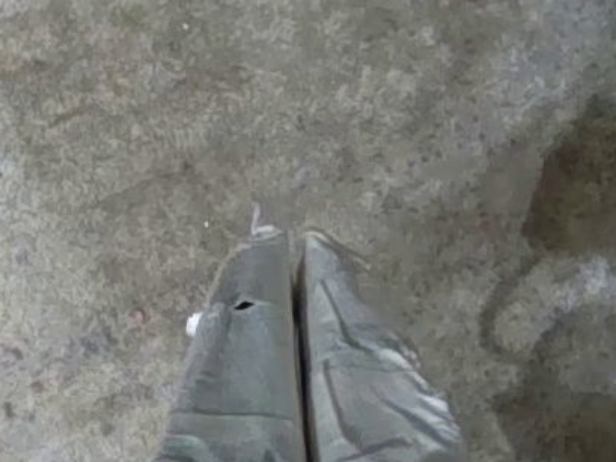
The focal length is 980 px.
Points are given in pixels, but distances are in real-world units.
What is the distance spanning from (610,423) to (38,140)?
32.3cm

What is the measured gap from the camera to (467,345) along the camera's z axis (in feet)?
1.650

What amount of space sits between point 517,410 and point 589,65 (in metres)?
0.173

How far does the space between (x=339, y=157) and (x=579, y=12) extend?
127 millimetres

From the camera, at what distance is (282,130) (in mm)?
475

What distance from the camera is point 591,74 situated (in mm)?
483

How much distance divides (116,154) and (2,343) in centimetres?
11.4

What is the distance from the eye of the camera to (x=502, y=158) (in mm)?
487

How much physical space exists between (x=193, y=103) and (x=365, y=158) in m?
0.086

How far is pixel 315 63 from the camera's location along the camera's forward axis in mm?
471

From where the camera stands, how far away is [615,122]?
19.21 inches

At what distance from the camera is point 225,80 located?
46.8cm

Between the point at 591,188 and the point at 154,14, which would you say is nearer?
the point at 154,14

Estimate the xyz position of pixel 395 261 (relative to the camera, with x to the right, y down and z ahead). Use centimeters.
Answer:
(4.1, 1.6, 49.1)

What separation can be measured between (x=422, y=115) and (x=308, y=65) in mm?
59

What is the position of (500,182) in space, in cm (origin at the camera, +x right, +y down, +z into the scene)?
(9.1, -2.2, 48.9)

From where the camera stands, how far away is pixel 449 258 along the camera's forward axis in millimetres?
494

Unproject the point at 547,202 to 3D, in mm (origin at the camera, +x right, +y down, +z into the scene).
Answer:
(113, -12, 492)

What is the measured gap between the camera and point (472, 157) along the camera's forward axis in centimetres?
48.5
